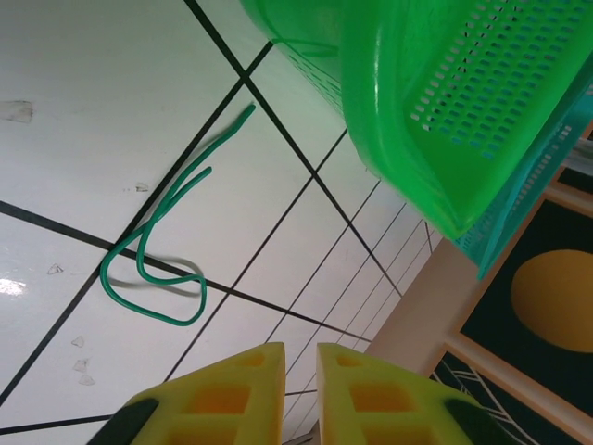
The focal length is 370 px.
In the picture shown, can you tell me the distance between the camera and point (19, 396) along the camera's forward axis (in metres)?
0.166

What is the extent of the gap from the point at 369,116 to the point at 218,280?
174 mm

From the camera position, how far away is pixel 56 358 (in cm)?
17.1

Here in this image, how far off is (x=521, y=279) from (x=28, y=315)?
749 mm

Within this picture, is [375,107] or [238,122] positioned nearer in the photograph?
[375,107]

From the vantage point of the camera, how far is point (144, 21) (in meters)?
0.129

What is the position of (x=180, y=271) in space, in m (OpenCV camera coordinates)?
(-0.064, 0.026, 0.205)

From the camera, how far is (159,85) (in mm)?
144

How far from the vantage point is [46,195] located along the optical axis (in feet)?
0.436

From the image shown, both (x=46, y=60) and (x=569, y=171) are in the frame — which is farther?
(x=569, y=171)

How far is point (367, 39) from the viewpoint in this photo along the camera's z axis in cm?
7.2

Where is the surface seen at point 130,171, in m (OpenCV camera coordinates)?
(-0.069, -0.022, 0.153)

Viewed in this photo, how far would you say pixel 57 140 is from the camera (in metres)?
0.127

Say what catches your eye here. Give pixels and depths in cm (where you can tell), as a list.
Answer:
- white tiled counter (94, 93): 12.8 cm
- looped green cable (153, 279)

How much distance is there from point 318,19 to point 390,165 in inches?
1.94

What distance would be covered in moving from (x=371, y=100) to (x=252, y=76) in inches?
4.31

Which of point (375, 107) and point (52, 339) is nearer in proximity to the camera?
point (375, 107)

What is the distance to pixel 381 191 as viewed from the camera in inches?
14.29
